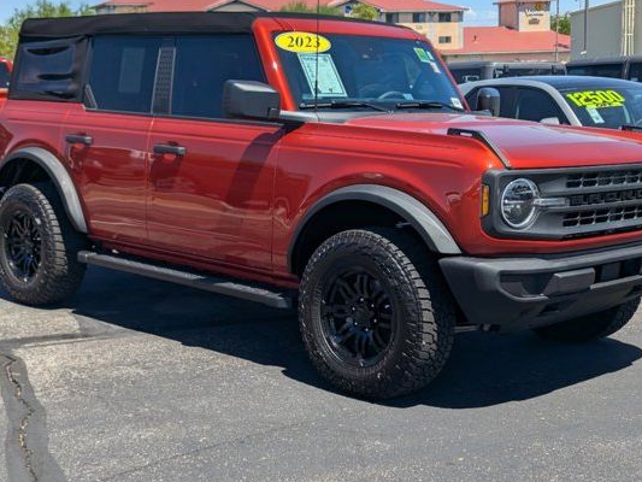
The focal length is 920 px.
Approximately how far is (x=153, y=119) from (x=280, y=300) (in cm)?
152

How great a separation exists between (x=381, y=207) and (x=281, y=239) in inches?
23.8

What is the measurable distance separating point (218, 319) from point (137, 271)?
73 centimetres

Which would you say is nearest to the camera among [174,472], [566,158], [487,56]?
[174,472]

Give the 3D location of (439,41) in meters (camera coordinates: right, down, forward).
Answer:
(0.96, -1.62, 7.40)

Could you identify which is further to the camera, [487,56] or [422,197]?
[487,56]

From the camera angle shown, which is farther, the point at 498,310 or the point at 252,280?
the point at 252,280

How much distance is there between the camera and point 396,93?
17.9 feet

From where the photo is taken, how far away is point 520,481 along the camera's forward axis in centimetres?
347

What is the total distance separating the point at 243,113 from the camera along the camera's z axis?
4694 mm

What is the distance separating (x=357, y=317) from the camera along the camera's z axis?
4.55 m

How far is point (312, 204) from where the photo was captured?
4.66 meters

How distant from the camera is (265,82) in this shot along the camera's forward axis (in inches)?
200

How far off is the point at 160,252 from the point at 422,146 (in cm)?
207

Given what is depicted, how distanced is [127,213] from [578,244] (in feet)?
9.27

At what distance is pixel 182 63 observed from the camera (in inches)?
221

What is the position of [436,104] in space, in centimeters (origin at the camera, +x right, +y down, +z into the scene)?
(71, -84, 559)

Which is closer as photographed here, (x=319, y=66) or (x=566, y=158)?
(x=566, y=158)

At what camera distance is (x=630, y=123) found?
27.9ft

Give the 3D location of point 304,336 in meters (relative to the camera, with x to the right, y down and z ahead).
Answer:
(-0.09, 0.49, 4.69)

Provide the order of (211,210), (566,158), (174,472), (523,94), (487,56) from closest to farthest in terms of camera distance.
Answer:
(174,472), (566,158), (211,210), (523,94), (487,56)

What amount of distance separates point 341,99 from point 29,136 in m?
2.48

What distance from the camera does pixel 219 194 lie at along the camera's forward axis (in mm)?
5126
